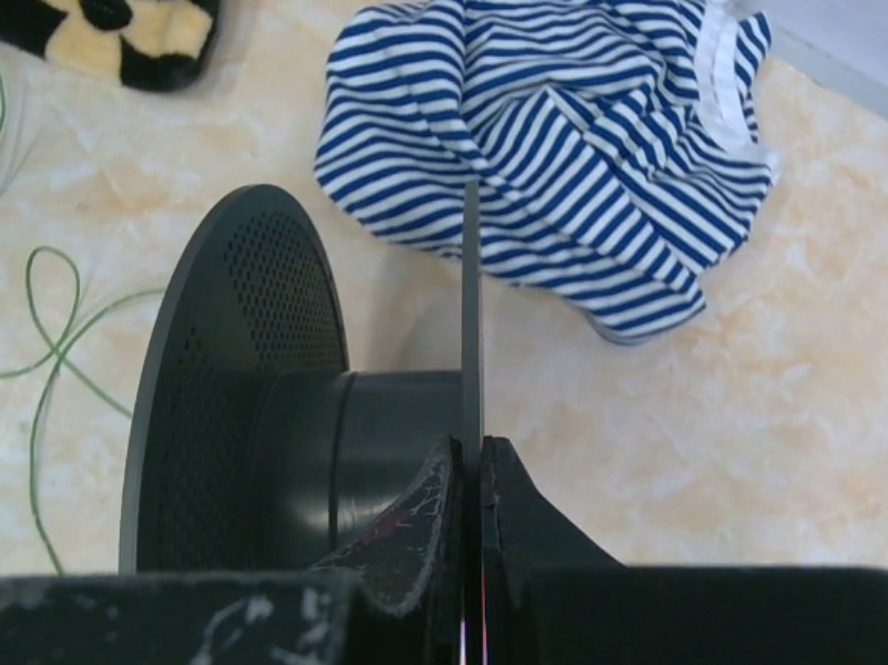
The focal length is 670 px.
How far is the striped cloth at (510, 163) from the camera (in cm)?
34.2
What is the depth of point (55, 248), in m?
0.330
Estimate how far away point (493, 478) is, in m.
0.113
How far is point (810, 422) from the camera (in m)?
0.369
